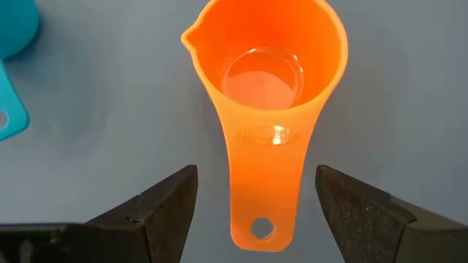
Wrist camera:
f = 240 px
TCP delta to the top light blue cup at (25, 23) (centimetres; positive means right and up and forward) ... -15.6, +7.2, +8.2
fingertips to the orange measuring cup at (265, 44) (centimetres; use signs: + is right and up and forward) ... +0.8, +5.7, +6.3
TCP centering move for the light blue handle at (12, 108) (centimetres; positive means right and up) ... -13.8, +2.4
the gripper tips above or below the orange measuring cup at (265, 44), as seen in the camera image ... below
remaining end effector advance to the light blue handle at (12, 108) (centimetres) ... 3.3
